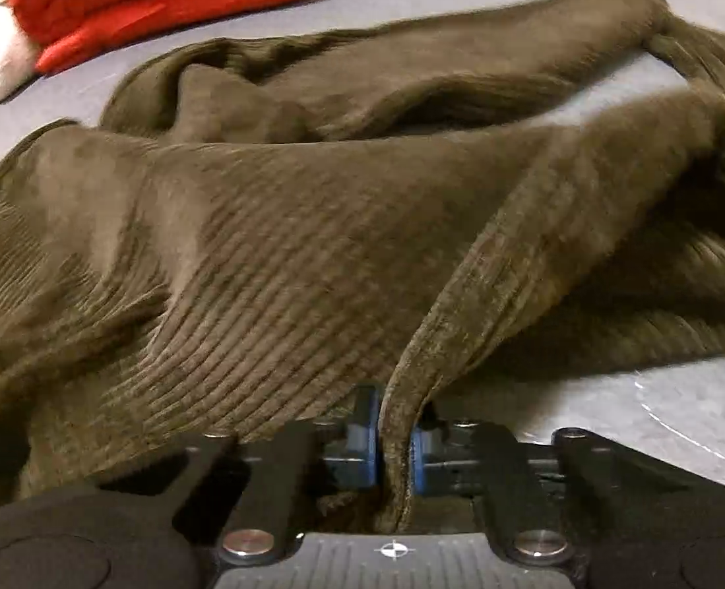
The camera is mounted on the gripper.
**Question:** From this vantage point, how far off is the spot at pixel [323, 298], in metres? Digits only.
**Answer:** 0.187

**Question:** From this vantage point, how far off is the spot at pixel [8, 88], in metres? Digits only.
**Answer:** 0.711

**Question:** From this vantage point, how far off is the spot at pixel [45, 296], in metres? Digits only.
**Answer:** 0.260

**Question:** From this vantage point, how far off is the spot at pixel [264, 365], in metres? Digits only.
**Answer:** 0.187

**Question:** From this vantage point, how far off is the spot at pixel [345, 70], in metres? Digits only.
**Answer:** 0.411

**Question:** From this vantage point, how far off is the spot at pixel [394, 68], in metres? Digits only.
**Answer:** 0.397

